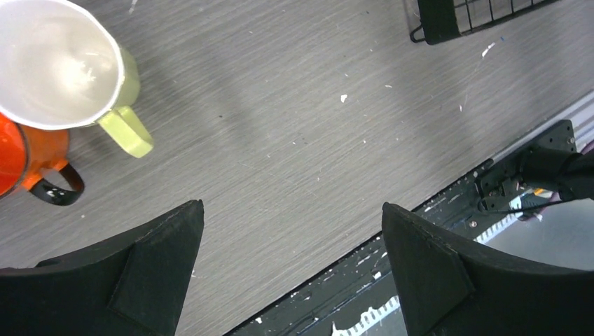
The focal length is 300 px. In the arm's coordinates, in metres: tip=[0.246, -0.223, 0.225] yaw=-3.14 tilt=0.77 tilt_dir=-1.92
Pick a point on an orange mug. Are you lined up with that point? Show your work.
Orange mug: pixel (33, 148)
Where the gripper would land if lowered vertically: (236, 158)
Offset right in the picture ~ -0.157 m
Offset up in the picture ~ 0.022 m
Picture right, in the arm's axes = (cos(yaw), sin(yaw)) = (cos(-3.14), sin(-3.14)) = (-1.000, -0.002)
Picture up, in the arm's axes = (-sin(yaw), cos(yaw)) = (0.002, -1.000)
Move = offset right * picture right + offset up * picture up = -0.157 * (-1.000, -0.002) + 0.022 * (0.002, -1.000) = (0.157, -0.022) m
New position = tip + move = (0.246, -0.223) + (0.157, -0.022) = (0.403, -0.245) m
Distance to move = sqrt(0.157**2 + (-0.022)**2) = 0.159 m
Lined up (within 0.02 m)? 0.159 >= 0.02, so no
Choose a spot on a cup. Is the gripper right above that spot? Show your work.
Cup: pixel (68, 73)
Where the gripper would land if lowered vertically: (236, 158)
Offset right in the picture ~ -0.153 m
Offset up in the picture ~ 0.087 m
Picture right, in the arm's axes = (cos(yaw), sin(yaw)) = (cos(-3.14), sin(-3.14)) = (-1.000, -0.002)
Picture up, in the arm's axes = (-sin(yaw), cos(yaw)) = (0.002, -1.000)
Move = offset right * picture right + offset up * picture up = -0.153 * (-1.000, -0.002) + 0.087 * (0.002, -1.000) = (0.153, -0.087) m
New position = tip + move = (0.246, -0.223) + (0.153, -0.087) = (0.399, -0.310) m
Distance to move = sqrt(0.153**2 + (-0.087)**2) = 0.176 m
Lined up (within 0.02 m)? 0.176 >= 0.02, so no
